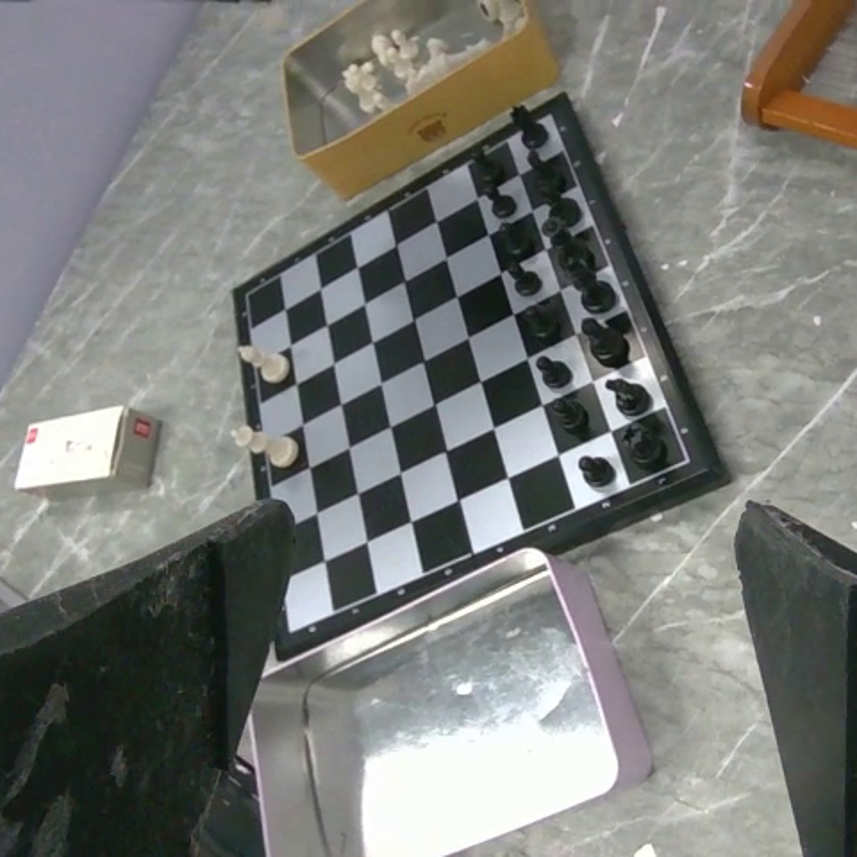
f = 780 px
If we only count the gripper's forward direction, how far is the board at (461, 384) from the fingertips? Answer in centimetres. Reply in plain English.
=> Something like 23 cm.
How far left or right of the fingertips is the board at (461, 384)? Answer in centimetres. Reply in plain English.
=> Around 4 cm left.
